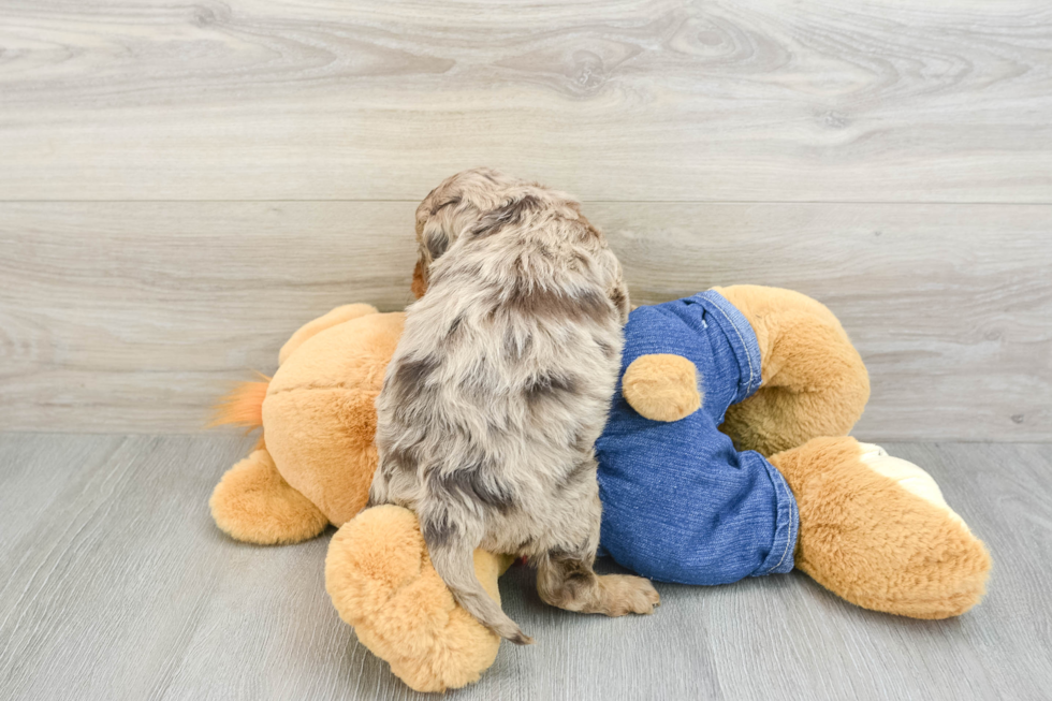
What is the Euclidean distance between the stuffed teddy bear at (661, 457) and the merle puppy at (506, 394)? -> 0.122 m
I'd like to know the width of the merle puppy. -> 0.135 m
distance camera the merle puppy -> 0.540 m
